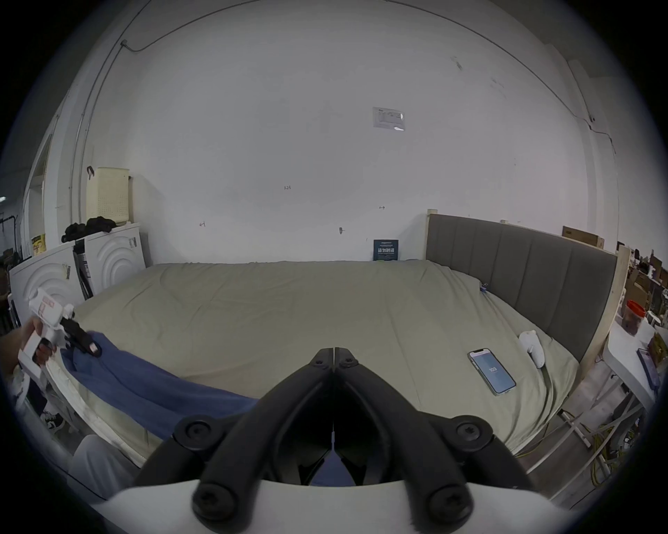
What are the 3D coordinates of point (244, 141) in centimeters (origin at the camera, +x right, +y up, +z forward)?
(-59.8, 84.1, 105.7)

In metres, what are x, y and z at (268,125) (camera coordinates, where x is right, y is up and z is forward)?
(-0.433, 0.937, 1.038)

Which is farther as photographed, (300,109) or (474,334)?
(300,109)

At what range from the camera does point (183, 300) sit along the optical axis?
0.63 meters

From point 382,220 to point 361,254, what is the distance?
0.27 m

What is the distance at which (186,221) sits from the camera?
1.18m

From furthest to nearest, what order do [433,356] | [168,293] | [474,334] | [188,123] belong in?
[188,123], [168,293], [474,334], [433,356]

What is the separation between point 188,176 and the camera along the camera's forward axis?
1082mm

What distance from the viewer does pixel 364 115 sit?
3.449 ft

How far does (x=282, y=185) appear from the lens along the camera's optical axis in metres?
1.17

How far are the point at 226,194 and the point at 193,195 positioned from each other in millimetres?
284

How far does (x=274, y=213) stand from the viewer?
1214 millimetres

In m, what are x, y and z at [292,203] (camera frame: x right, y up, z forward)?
(-0.266, 0.411, 1.204)

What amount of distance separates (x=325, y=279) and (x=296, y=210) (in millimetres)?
567

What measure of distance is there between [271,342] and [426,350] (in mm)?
388

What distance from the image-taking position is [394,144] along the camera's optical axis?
1122 millimetres

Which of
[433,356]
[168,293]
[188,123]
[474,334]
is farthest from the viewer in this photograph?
[188,123]

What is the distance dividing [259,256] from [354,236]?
2.157ft

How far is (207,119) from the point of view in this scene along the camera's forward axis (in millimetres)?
964

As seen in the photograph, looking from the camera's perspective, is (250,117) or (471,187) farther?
(471,187)

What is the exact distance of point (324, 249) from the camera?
1302 mm

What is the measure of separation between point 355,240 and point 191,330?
1.07 meters

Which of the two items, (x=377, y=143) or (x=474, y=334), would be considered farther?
(x=377, y=143)
